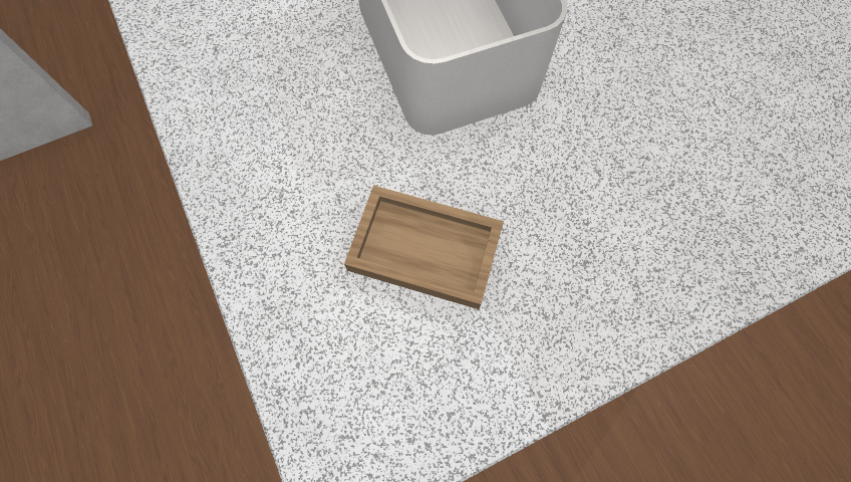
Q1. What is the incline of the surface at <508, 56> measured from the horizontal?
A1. approx. 90°

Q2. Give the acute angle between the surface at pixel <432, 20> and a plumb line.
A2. approx. 90°

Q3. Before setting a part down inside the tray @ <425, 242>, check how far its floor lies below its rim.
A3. approx. 1.0cm

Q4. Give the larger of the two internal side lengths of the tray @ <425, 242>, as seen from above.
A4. approx. 9.6cm

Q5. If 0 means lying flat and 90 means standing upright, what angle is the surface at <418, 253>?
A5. approx. 0°

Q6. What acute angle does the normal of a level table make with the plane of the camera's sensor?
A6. approx. 70°

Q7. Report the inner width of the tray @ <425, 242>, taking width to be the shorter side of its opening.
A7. approx. 5.6cm

